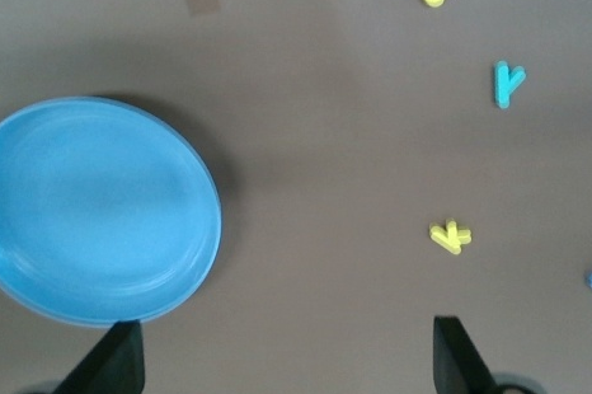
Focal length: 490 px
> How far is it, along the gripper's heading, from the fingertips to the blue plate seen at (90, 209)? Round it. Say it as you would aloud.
Twenty-four centimetres
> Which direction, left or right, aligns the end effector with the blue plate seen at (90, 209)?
Left
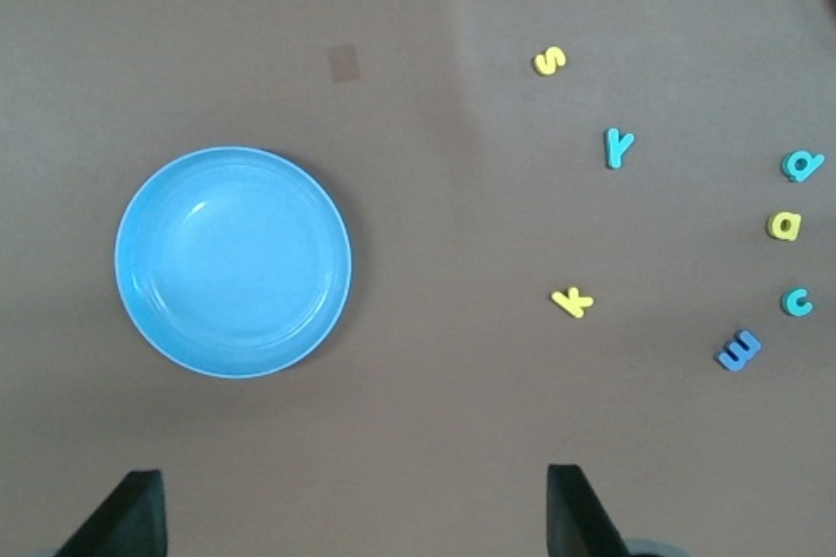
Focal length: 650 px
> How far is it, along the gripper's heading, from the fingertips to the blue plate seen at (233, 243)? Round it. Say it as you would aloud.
Forty centimetres
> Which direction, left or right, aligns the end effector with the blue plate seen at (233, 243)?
Left
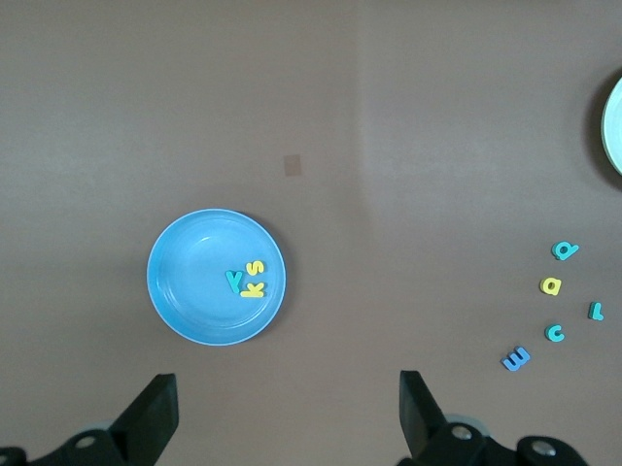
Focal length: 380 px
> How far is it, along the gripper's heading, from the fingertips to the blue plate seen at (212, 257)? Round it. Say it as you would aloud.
Thirty-nine centimetres
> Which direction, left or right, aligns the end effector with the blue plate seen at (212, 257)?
Left
